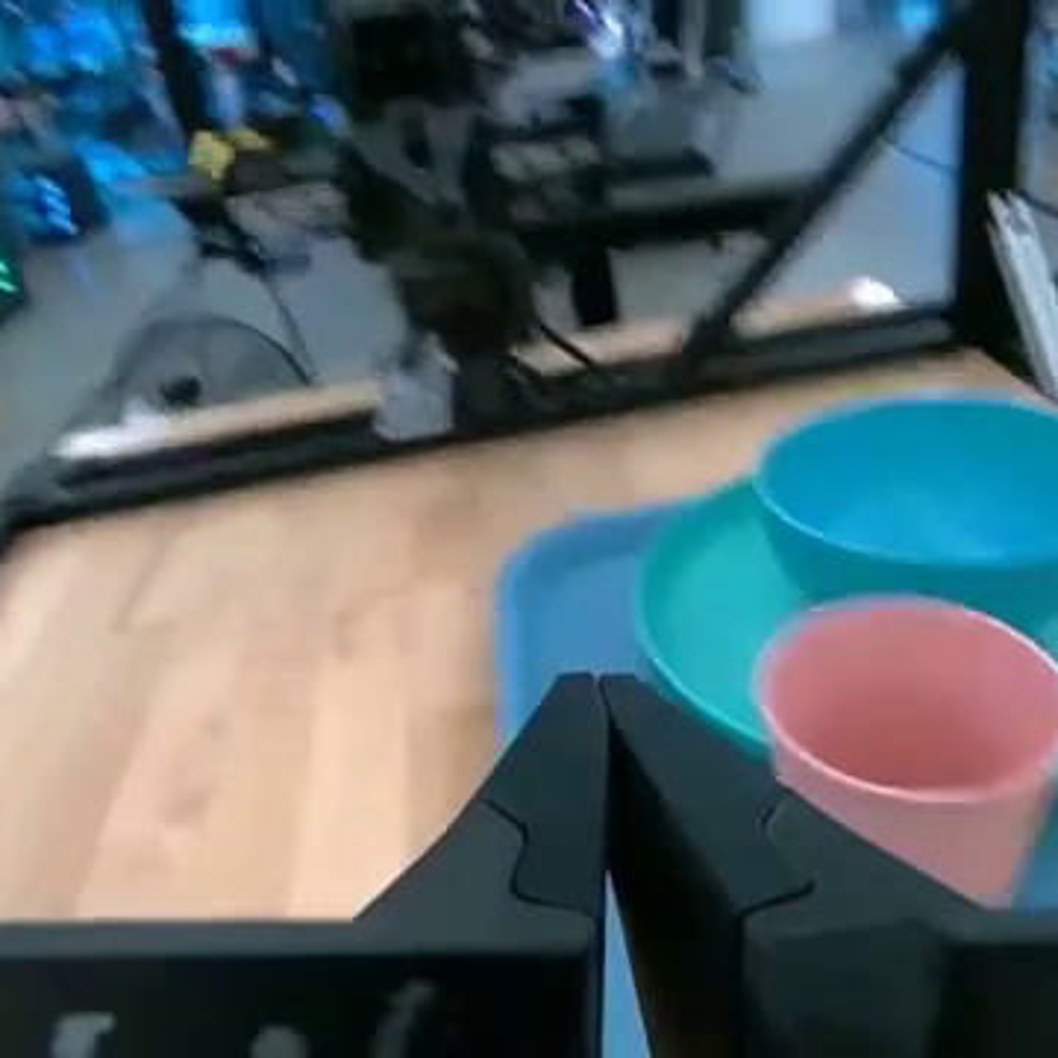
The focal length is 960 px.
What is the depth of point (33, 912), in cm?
40.7
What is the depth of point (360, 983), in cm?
3.5
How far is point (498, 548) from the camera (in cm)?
59.5
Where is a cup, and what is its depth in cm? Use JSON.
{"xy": [921, 715], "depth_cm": 30.7}
